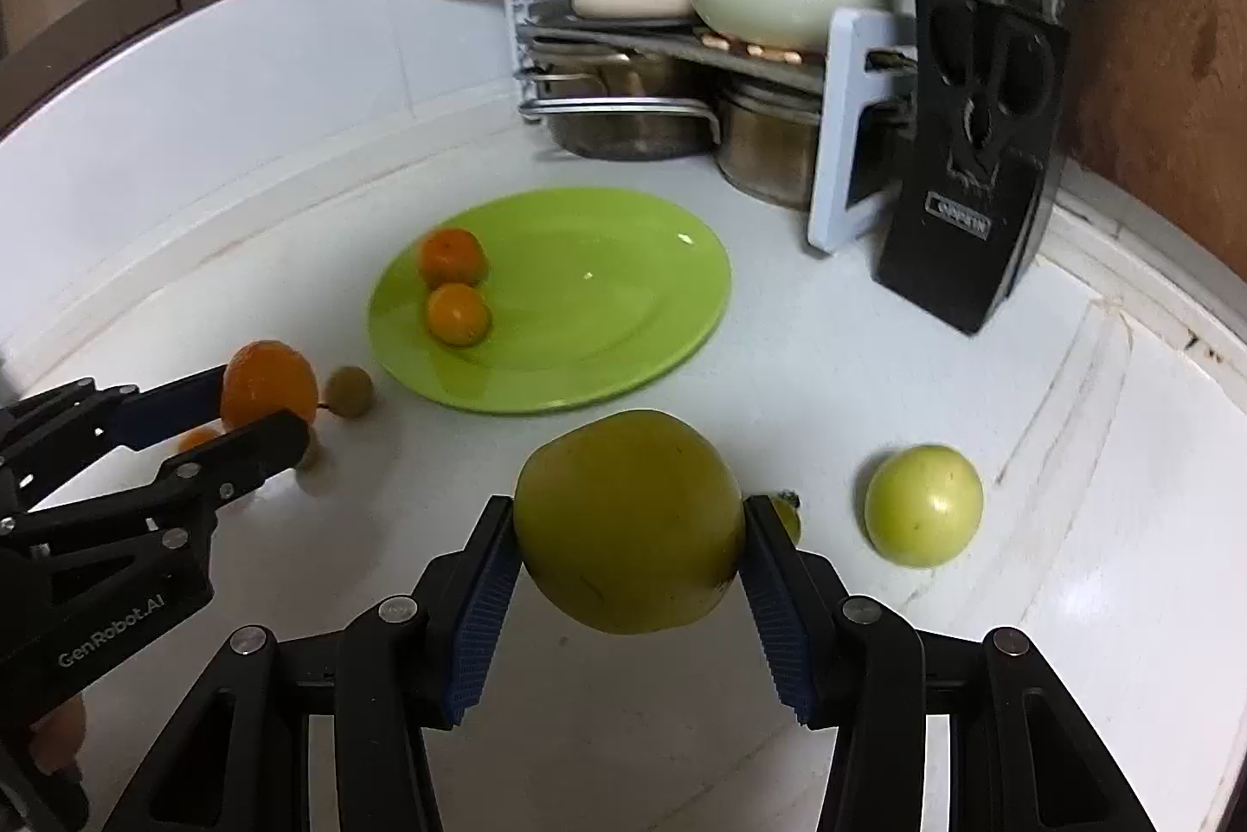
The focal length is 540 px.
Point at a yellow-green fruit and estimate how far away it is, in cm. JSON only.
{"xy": [628, 508], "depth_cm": 9.5}
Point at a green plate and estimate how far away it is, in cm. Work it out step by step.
Location: (604, 286)
Opposite edges: (370, 333), (729, 265)
Size in pixels = √((729 - 370)² + (333 - 265)²) = 365 px
Physical size ≈ 21.3 cm
Depth = focal length · physical size / size in pixels = 540 · 21.3 / 365 = 31.5 cm
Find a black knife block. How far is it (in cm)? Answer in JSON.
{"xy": [979, 183], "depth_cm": 24.1}
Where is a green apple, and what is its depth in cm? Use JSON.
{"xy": [922, 512], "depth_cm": 16.7}
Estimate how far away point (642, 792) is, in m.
0.135
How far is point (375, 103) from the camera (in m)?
0.465
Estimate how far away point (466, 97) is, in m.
0.523
